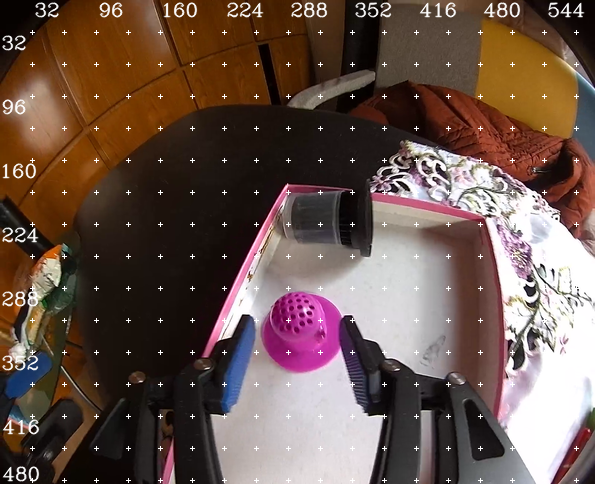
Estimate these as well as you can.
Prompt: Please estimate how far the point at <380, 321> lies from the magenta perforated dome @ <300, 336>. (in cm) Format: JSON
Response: {"estimate_cm": 6.4}

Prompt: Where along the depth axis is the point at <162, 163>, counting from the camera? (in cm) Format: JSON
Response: {"estimate_cm": 37.2}

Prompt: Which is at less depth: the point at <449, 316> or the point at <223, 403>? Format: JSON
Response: {"estimate": "point at <223, 403>"}

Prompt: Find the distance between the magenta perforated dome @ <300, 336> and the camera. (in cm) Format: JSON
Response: {"estimate_cm": 12.1}

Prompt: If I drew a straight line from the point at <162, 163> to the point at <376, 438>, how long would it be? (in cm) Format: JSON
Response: {"estimate_cm": 51.7}

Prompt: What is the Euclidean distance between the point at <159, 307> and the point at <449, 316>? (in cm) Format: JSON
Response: {"estimate_cm": 25.2}

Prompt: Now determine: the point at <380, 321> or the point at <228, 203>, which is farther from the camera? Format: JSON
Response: {"estimate": "point at <228, 203>"}

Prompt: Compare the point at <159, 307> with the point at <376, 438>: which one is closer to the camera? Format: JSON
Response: {"estimate": "point at <376, 438>"}

